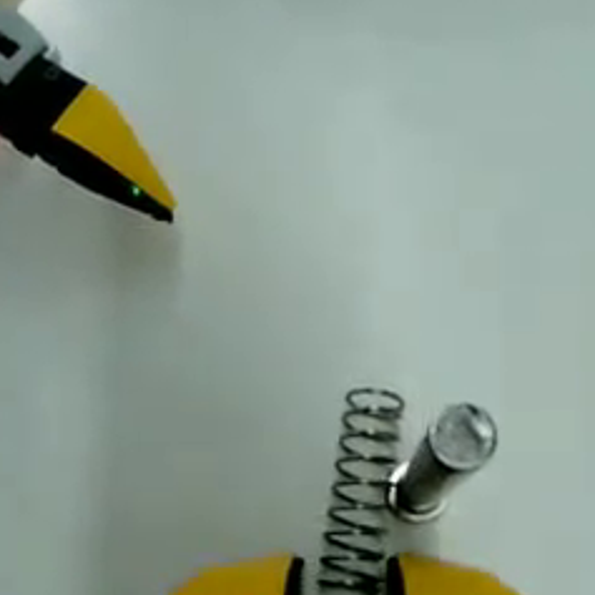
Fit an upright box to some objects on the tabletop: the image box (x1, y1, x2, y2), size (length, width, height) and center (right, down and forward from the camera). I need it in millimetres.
silver metal cylinder: [387, 404, 497, 525], [12, 12, 60], [27, 38, 103] mm

